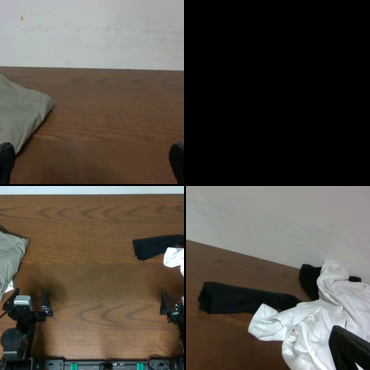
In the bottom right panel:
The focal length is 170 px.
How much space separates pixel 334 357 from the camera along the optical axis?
9.7 cm

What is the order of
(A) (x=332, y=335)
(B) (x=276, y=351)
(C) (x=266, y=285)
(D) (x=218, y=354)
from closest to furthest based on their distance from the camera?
(A) (x=332, y=335) → (D) (x=218, y=354) → (B) (x=276, y=351) → (C) (x=266, y=285)

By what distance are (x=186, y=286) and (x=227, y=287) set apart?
98 millimetres

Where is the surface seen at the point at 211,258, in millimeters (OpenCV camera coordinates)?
(-213, -64, 507)

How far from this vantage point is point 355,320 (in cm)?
38.6

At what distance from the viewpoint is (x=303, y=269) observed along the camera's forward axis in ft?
1.981

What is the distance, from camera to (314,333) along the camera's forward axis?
32.3cm

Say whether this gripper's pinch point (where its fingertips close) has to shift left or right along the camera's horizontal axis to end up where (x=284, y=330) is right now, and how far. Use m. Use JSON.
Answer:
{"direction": "right", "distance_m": 0.028}

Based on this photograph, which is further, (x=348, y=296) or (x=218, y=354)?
(x=348, y=296)

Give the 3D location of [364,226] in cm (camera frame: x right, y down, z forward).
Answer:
(27.0, -16.6, 58.3)

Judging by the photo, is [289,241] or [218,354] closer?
[218,354]

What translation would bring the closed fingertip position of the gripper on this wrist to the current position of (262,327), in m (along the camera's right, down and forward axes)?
(-0.013, 0.059, 0.219)

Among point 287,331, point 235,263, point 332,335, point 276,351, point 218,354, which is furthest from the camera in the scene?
point 235,263

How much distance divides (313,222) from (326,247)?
10.0 cm

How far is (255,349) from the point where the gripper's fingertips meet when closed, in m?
0.209

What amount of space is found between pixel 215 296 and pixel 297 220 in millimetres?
374

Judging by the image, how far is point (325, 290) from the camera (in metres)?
0.453

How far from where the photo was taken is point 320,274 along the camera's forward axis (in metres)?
0.521

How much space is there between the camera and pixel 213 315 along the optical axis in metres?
0.312

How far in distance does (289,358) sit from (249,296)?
5.96 inches

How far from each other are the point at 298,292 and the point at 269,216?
266 mm

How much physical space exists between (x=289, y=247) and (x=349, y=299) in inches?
10.91

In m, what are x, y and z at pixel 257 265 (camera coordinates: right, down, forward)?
(-0.070, -0.041, 0.560)

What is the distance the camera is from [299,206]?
54.1 centimetres

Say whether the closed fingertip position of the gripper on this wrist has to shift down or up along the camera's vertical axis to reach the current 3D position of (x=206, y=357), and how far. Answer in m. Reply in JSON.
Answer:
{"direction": "down", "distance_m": 0.088}

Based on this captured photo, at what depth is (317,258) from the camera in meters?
0.631
